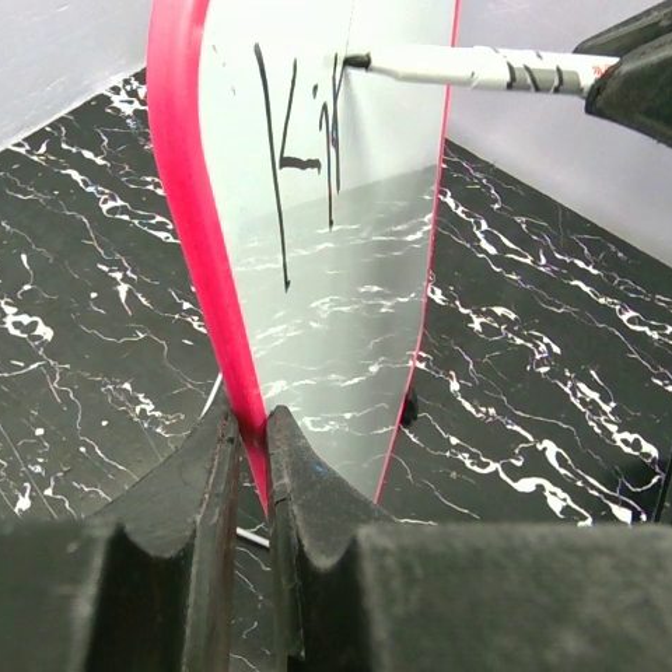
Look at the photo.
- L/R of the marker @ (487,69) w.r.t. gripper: right
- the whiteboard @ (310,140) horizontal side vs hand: right
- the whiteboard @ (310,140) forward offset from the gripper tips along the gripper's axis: 38 millimetres
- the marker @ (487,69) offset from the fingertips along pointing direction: 66 millimetres
